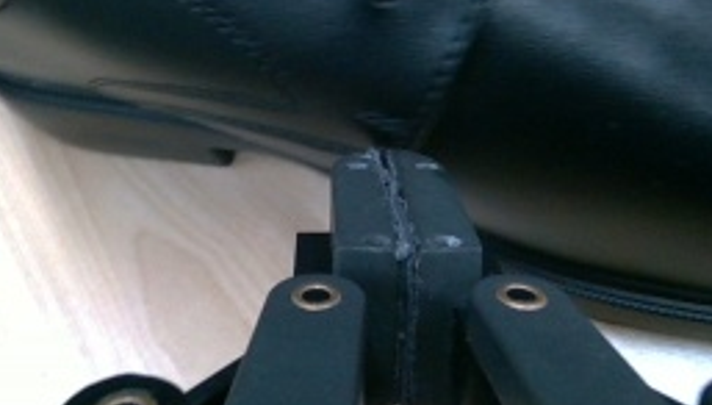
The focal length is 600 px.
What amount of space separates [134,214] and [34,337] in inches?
1.75

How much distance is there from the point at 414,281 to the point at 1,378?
0.486 ft

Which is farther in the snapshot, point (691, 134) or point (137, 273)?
point (137, 273)

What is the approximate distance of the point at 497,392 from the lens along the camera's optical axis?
0.214ft

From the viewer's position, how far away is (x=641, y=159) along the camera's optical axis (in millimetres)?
122

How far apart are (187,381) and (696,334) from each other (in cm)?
11.8

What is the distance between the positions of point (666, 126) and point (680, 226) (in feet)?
0.073

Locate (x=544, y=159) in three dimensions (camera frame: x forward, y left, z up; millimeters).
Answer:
(128, -39, 9)

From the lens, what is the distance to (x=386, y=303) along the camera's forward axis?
79 mm

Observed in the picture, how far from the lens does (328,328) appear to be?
2.61 inches

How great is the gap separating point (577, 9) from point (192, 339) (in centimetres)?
12.3

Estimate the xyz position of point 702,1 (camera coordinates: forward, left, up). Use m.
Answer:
(0.122, -0.070, 0.041)

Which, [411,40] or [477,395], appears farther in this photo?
[411,40]

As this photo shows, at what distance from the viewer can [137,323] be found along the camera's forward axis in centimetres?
16.7

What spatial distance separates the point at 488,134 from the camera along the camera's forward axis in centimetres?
12.0

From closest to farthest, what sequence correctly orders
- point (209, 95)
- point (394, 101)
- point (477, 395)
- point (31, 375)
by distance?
1. point (477, 395)
2. point (394, 101)
3. point (209, 95)
4. point (31, 375)

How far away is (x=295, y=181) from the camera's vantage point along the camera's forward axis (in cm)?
17.3

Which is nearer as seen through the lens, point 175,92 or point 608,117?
point 608,117

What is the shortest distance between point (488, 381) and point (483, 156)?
5.3cm

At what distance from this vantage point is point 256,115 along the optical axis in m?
0.141

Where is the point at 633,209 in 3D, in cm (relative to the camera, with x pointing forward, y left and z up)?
(12.7, -5.7, -0.1)

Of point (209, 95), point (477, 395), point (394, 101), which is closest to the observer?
point (477, 395)

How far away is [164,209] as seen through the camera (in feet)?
0.589
